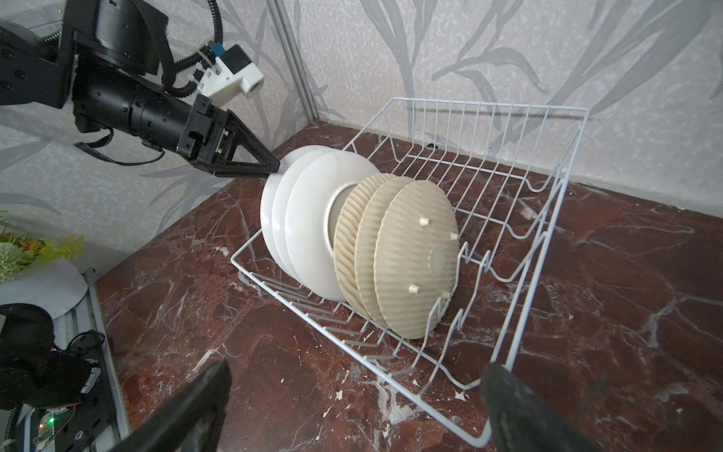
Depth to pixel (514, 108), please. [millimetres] about 475 mm
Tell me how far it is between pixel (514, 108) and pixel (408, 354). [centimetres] about 45 cm
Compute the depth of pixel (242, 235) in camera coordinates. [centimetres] about 56 cm
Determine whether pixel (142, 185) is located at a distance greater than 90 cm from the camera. nope
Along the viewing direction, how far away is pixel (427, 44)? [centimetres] about 51 cm
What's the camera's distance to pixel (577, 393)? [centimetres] about 27 cm
